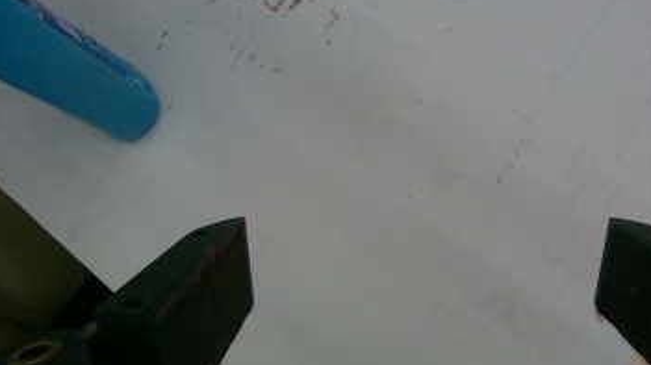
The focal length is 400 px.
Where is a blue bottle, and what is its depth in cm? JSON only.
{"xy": [51, 60], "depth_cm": 23.3}
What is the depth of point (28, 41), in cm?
22.1
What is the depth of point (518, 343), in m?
0.248
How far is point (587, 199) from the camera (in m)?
0.262
